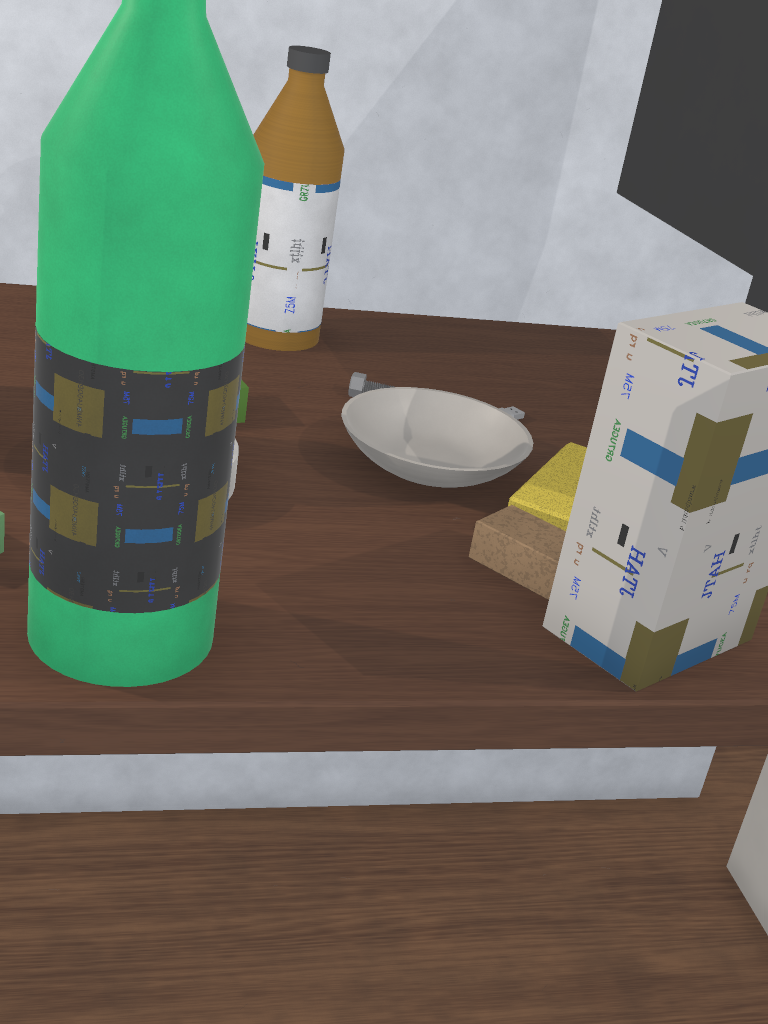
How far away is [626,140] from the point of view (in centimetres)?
120.9

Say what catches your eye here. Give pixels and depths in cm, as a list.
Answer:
- bowl (436, 436): 86.8 cm

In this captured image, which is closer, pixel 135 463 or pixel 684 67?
pixel 135 463

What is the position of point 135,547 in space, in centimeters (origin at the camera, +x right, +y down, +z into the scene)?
(-10.6, 1.5, 54.8)

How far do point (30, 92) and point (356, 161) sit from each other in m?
0.288

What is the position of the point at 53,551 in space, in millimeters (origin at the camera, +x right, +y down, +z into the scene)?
(-144, 17, 558)

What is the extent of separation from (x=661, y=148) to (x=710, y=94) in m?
0.073

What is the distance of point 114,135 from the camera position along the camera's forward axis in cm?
47.4

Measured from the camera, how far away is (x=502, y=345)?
42.00 inches

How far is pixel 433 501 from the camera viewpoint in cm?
79.4

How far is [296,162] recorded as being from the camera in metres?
0.912

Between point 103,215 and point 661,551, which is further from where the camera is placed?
point 661,551

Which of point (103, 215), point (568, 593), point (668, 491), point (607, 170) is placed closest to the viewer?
point (103, 215)

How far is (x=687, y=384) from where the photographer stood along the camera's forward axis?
580 millimetres

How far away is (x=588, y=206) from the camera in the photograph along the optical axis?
1.233 m

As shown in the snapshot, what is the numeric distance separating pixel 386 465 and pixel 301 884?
77.4 cm

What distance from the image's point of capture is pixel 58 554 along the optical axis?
1.827ft

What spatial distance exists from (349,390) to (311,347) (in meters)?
0.095
